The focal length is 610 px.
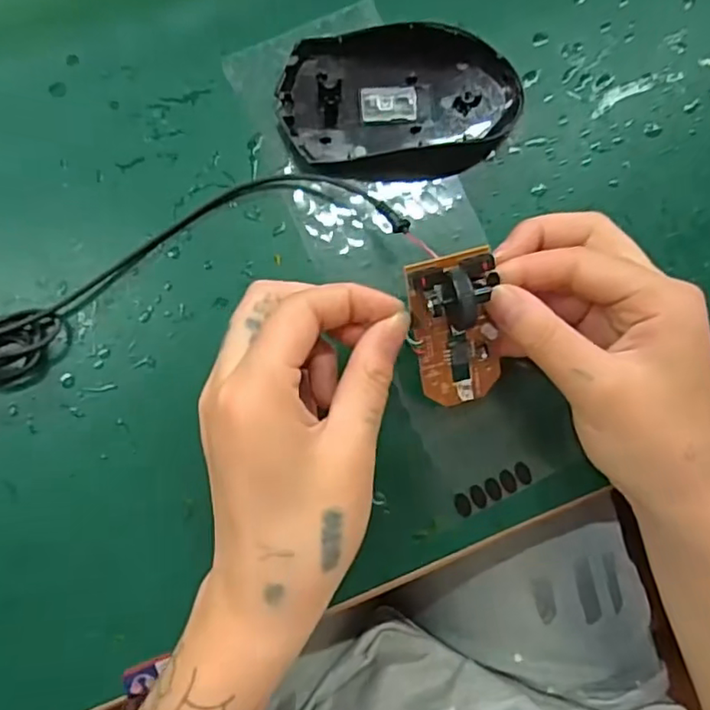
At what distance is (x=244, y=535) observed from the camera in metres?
0.210

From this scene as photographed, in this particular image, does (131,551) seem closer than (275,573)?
No

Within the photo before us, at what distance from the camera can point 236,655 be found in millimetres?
215

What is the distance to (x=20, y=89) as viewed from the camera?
0.288m

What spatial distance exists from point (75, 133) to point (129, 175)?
1.28 inches

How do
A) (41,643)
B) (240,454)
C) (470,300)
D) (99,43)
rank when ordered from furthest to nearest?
(99,43) > (41,643) > (470,300) > (240,454)

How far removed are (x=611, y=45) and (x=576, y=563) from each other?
0.286m

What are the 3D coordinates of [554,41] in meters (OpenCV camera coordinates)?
(0.101, -0.159, 0.308)

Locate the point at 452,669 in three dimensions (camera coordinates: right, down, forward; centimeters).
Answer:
(5.8, 18.8, 36.4)

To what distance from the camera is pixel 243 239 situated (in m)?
0.287

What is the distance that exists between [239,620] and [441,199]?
8.15 inches

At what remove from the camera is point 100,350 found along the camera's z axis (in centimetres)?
27.8

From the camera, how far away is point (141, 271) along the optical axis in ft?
0.925

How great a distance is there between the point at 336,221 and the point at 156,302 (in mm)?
92

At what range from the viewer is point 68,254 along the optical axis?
0.280 m

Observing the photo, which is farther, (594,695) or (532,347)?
(594,695)

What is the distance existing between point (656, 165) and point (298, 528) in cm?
25.1

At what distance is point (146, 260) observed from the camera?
11.15 inches

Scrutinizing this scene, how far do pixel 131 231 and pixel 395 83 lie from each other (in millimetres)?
145

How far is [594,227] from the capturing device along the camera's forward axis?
260 mm

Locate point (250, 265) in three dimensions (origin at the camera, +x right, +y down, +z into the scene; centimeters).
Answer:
(-4.9, -4.2, 28.6)

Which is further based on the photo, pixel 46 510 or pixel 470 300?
pixel 46 510

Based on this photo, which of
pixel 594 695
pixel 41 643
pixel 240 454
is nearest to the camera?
pixel 240 454
